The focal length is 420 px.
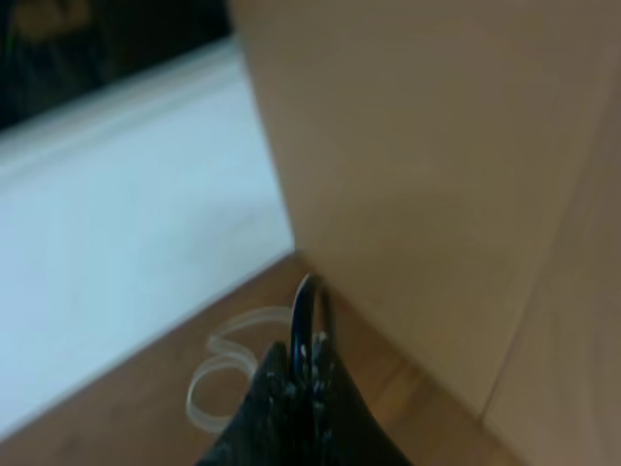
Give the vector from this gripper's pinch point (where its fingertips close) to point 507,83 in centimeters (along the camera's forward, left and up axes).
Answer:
(17.2, -12.8, 12.8)

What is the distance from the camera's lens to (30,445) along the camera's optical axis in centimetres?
59.8

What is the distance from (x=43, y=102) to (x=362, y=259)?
1.683 ft

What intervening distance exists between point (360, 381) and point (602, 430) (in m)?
0.300

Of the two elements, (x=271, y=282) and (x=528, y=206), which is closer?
(x=528, y=206)

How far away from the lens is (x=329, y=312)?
2.255 feet

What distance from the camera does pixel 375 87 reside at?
36.9cm

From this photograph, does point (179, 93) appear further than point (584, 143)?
Yes

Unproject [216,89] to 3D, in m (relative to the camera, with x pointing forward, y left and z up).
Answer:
(0.552, 0.125, 0.190)

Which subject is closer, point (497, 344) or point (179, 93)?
point (497, 344)

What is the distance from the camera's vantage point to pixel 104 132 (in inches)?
19.53

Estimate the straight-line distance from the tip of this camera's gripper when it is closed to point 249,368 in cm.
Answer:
58.7

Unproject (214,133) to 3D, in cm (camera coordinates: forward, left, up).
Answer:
(58.2, 13.6, 13.9)

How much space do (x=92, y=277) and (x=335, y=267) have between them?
14.26 inches

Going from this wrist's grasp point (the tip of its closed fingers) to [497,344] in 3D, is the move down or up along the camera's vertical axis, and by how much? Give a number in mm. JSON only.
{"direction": "down", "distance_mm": 79}

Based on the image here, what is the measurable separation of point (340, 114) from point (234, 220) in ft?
1.019

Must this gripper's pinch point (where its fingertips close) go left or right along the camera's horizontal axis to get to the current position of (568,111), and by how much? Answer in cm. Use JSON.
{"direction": "right", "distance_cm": 15.3}

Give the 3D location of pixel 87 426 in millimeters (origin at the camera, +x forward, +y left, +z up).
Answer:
(609, 334, -289)

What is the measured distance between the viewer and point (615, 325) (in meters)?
0.304

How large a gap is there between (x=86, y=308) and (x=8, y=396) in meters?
0.167

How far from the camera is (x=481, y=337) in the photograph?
450mm

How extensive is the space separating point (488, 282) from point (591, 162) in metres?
0.167

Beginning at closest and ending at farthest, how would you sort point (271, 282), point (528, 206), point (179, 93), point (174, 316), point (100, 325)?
point (528, 206), point (179, 93), point (100, 325), point (174, 316), point (271, 282)

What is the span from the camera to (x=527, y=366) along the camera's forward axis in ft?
1.362

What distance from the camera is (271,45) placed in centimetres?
46.9

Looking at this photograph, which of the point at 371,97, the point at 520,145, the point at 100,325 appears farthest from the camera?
the point at 100,325

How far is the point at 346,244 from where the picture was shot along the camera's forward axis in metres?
0.598
